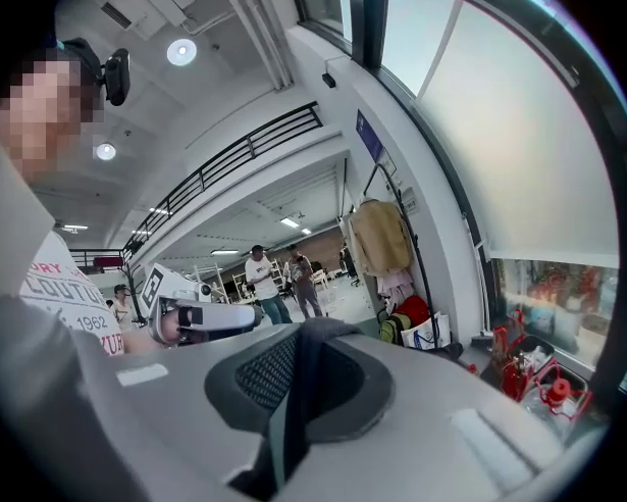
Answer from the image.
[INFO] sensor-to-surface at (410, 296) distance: 5.7 ft
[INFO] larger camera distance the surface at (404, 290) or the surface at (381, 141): the surface at (404, 290)
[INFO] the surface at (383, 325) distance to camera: 4.7 ft
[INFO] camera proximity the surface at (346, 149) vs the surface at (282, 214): the surface at (346, 149)
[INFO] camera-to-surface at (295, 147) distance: 8.5 ft
